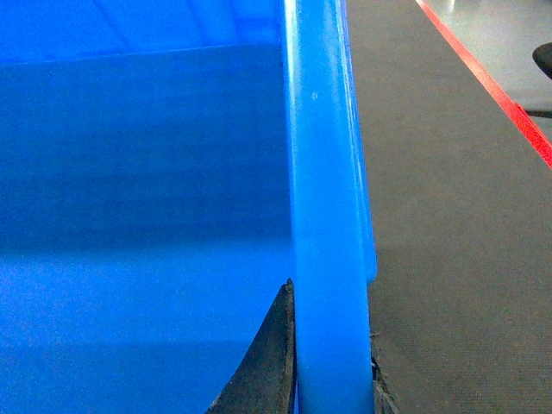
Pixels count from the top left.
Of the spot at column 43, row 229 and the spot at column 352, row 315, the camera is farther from the spot at column 43, row 229.
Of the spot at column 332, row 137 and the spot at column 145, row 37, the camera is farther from the spot at column 145, row 37.
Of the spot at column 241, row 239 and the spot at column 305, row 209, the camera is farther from the spot at column 241, row 239.
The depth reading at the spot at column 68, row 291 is 24.6 centimetres.
